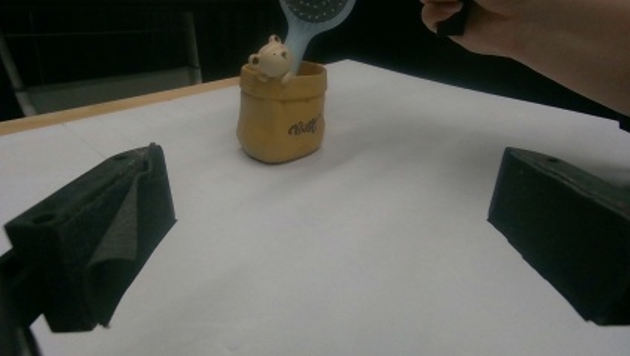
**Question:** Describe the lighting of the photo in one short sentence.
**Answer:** The lighting is dim, with a very dark background.

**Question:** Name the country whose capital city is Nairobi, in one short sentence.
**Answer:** Nairobi is the capital of Kenya.

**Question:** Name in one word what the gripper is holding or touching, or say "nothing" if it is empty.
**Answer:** Nothing

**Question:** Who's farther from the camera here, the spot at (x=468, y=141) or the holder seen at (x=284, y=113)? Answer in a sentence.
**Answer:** I think the spot at (x=468, y=141).

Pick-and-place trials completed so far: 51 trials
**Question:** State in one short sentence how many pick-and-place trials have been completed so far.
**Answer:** So far, 51 trials have been completed.

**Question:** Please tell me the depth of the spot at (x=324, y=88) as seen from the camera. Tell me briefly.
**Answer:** Maybe 0.397 m.

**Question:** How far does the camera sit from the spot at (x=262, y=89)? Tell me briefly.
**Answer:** 0.363 m from the camera.

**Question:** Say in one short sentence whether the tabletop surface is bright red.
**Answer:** No, the tabletop surface is white.

